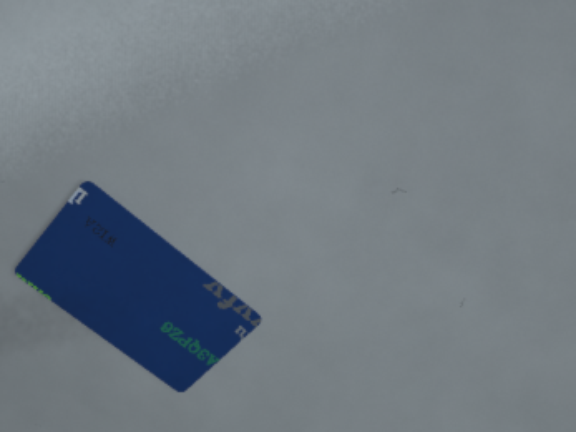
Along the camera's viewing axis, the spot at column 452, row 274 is 0.19 m out.
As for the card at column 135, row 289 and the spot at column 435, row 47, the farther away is the card at column 135, row 289.
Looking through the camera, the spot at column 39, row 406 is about 0.22 m away.
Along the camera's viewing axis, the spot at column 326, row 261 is 0.19 m out.
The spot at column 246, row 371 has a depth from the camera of 0.21 m.
